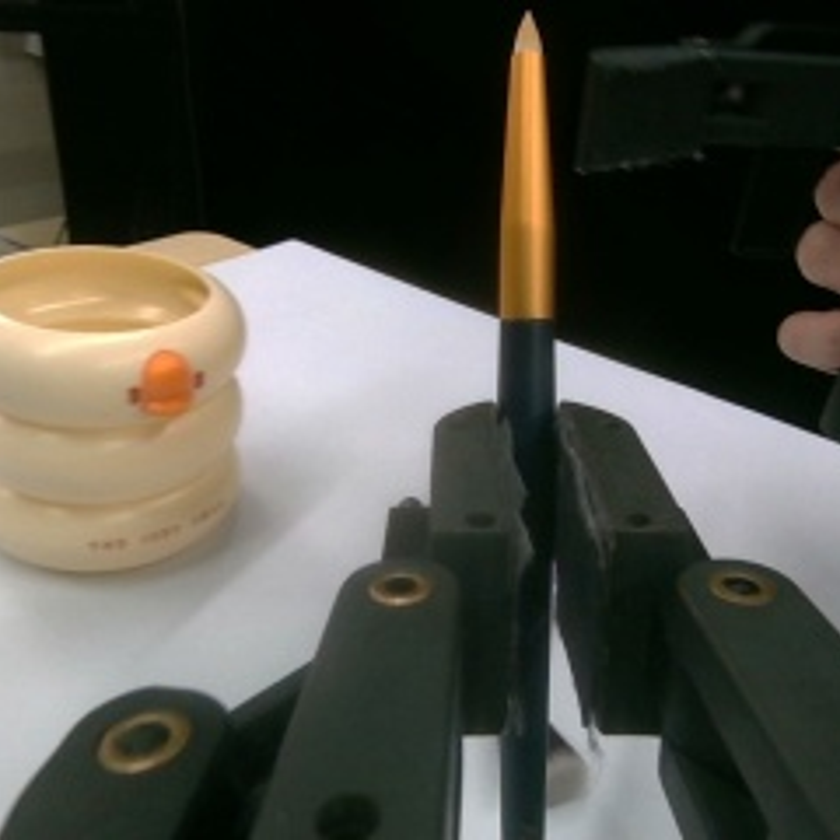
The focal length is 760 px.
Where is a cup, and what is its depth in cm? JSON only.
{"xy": [85, 421], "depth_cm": 24.6}
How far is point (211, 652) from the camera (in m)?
0.264
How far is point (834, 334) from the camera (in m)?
0.212
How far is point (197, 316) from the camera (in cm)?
26.4
